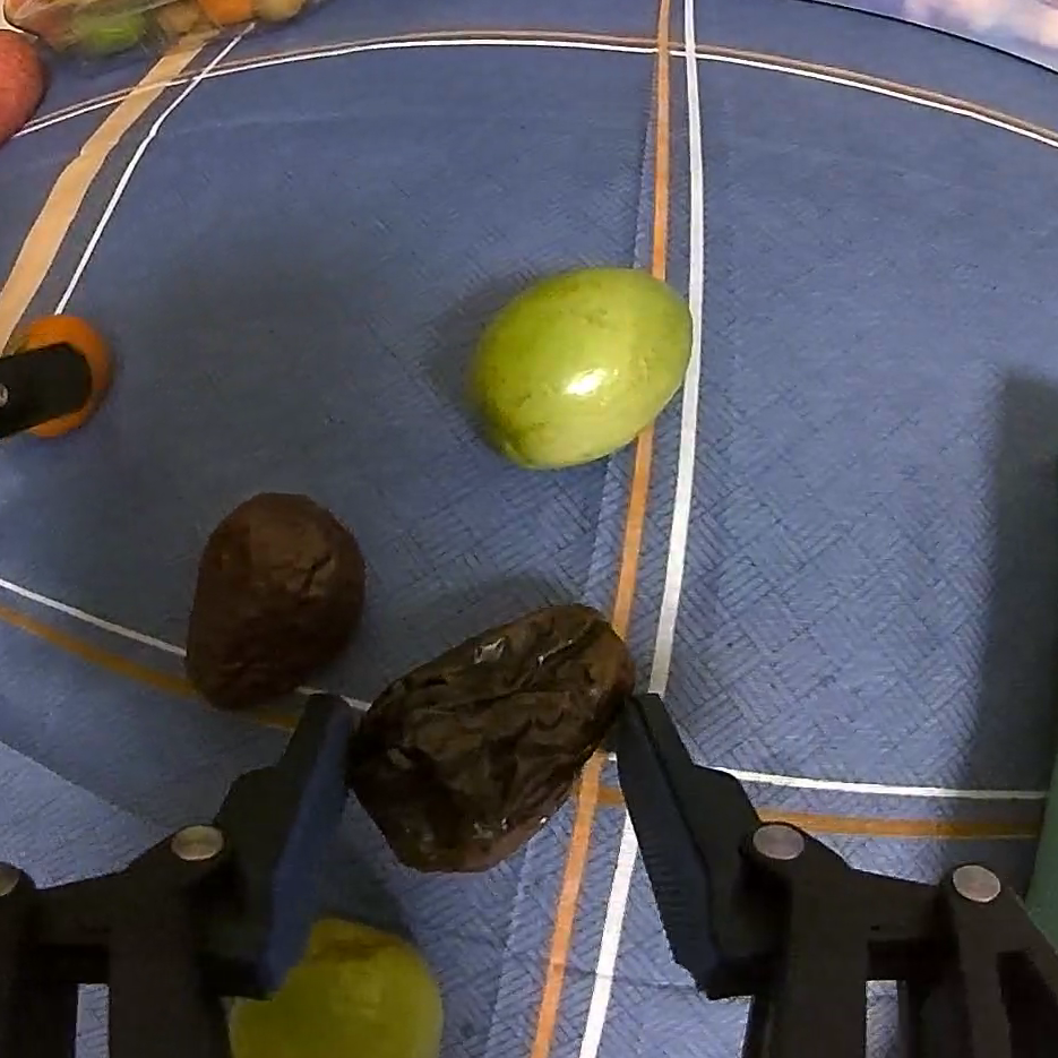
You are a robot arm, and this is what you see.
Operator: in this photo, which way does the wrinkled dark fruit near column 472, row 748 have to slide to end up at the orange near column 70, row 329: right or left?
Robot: Left.
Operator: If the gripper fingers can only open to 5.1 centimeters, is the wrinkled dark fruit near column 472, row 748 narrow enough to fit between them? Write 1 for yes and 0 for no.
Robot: 1
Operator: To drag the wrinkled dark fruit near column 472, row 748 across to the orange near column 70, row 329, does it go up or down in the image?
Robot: Up.
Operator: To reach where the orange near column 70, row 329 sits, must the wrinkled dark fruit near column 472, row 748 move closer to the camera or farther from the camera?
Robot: Farther.
